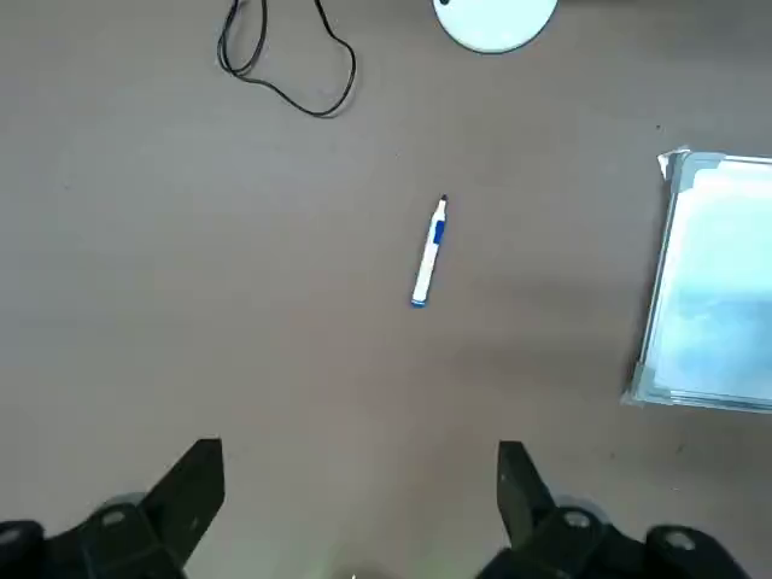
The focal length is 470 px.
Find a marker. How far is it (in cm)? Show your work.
Pixel: (438, 217)
Opposite edges: (417, 307), (444, 196)
Apparent size = √((444 - 417)² + (307 - 196)²) = 114 px
Actual size ≈ 13.7 cm
Depth = focal length × actual size / apparent size = 470 × 13.7 / 114 = 56.5 cm
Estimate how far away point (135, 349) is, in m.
0.61
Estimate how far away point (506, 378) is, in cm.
58.6
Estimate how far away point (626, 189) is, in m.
0.54
